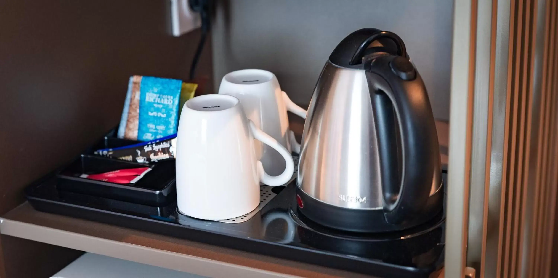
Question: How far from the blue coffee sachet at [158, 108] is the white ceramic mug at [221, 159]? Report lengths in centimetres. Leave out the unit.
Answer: 18.5

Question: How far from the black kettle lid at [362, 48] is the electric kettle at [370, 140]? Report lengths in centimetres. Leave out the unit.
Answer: 8.6

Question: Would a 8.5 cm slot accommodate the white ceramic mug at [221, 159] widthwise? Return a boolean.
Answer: False

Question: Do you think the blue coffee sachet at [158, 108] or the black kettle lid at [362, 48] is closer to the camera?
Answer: black kettle lid

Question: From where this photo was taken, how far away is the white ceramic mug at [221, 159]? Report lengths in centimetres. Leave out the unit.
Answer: 87.1

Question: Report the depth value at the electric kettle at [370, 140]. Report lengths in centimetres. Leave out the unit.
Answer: 83.2

